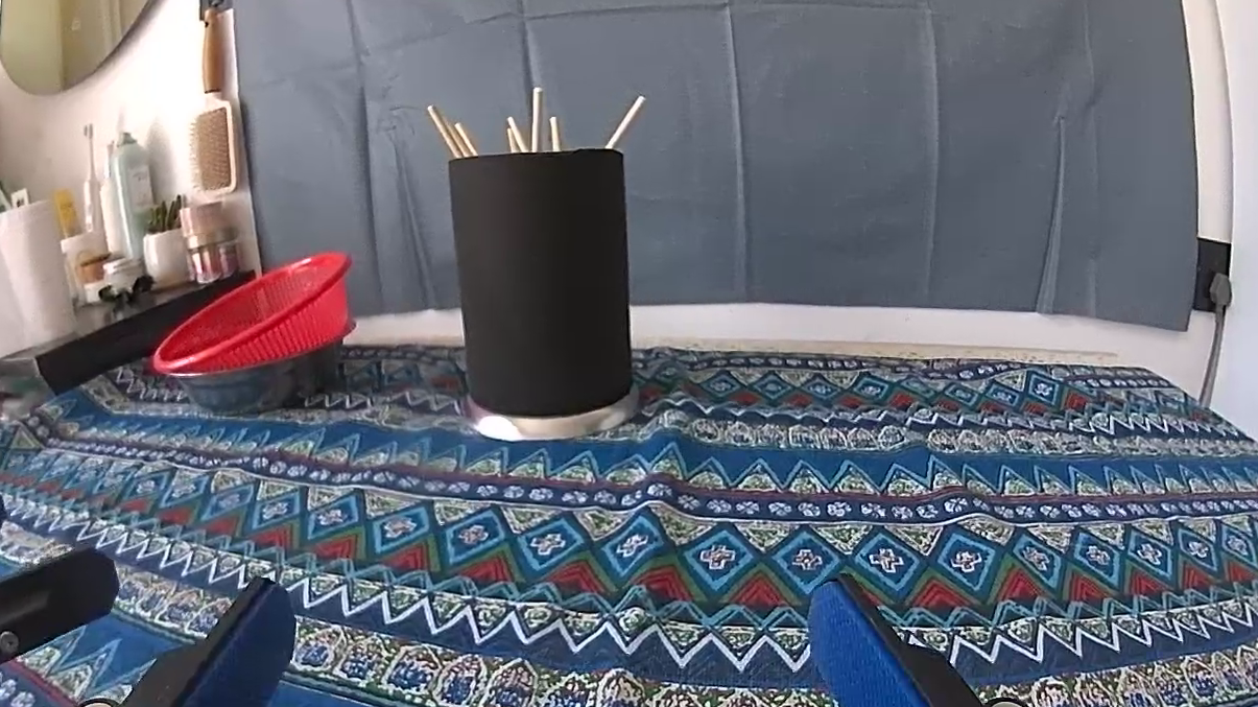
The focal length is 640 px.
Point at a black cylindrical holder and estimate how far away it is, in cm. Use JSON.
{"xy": [536, 218], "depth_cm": 34.2}
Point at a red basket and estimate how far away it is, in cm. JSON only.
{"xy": [286, 313], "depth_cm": 41.0}
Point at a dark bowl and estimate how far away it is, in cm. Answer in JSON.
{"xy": [258, 389], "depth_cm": 43.6}
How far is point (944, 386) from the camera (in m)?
0.405
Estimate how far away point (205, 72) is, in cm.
64.9
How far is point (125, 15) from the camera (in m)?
0.651
